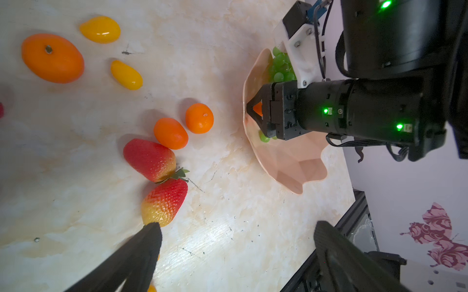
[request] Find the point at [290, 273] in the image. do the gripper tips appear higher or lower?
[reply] higher
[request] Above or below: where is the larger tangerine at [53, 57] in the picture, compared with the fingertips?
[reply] above
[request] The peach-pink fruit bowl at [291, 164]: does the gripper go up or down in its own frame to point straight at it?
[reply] down
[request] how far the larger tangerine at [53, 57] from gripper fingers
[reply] about 21.5 cm
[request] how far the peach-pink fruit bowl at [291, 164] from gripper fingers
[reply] about 26.7 cm
